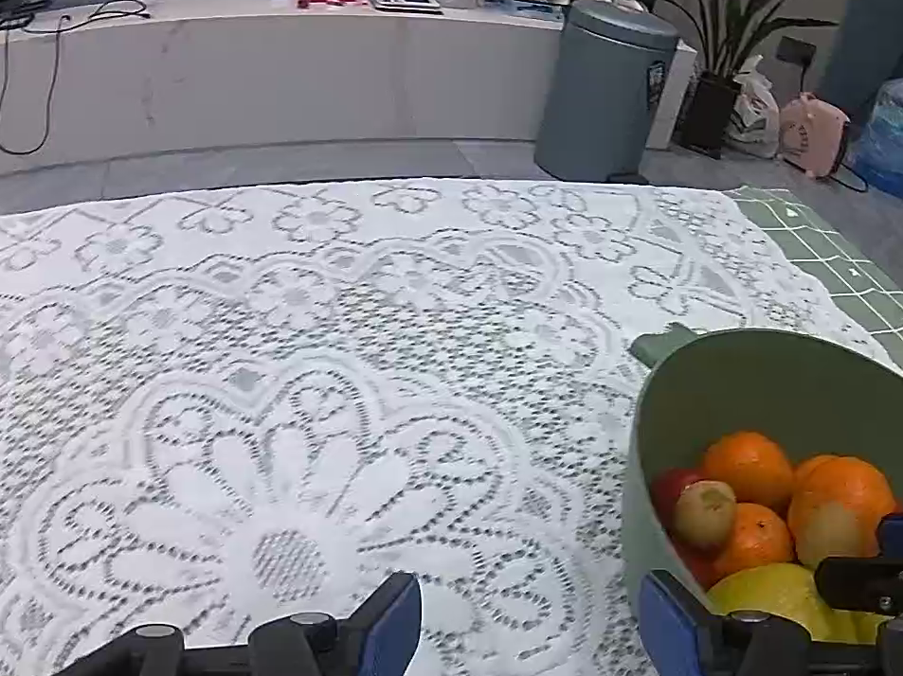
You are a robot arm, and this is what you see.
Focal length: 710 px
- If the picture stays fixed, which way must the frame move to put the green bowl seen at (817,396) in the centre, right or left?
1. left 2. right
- 2
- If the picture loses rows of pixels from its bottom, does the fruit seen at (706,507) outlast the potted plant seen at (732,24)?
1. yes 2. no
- 2
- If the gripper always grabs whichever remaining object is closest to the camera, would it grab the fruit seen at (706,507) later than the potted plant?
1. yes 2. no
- 2
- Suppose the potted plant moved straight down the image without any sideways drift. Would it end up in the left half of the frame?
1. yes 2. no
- 2
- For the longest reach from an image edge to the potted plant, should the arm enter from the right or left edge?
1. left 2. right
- 1
